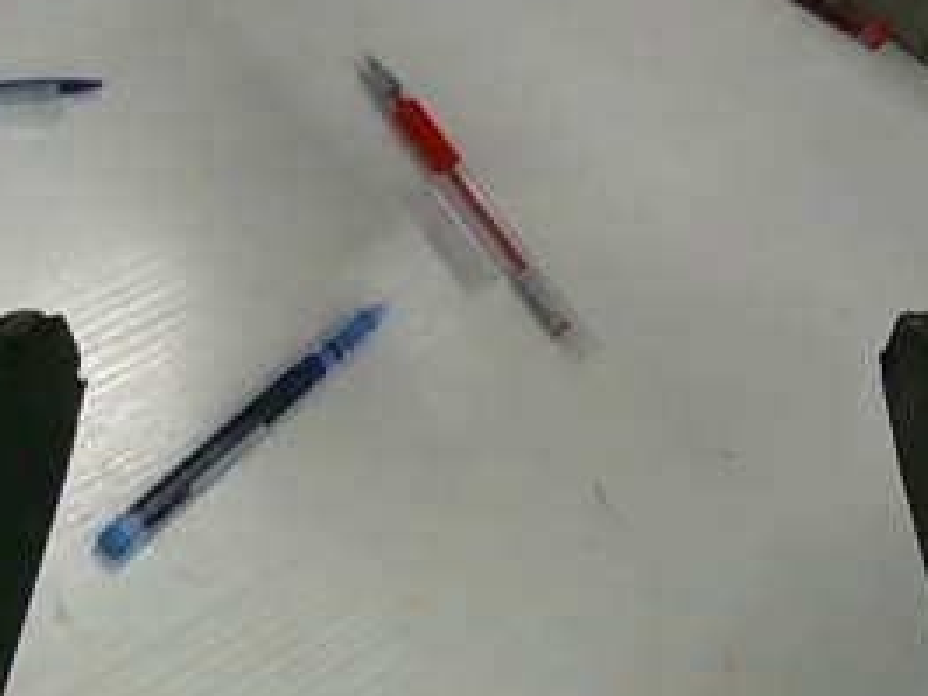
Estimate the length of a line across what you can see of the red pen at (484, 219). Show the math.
Real span ≈ 12.9 cm
Edges: (368, 60), (580, 352)
Span in the image = √((580 - 368)² + (352 - 60)²) = 361 px
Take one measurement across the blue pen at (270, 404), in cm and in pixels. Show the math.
Real span ≈ 11.6 cm
Edges: (103, 556), (381, 305)
Span in the image = √((381 - 103)² + (556 - 305)²) = 375 px
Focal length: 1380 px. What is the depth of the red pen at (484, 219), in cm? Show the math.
Distance = focal length × real span / span in the image = 1380 × 12.9 / 361 = 49.3 cm
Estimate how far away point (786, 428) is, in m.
0.49
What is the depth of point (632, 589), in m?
0.43
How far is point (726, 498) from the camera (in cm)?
46.3
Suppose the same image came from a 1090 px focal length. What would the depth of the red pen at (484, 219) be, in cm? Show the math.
Distance = focal length × real span / span in the image = 1090 × 12.9 / 361 = 39.0 cm
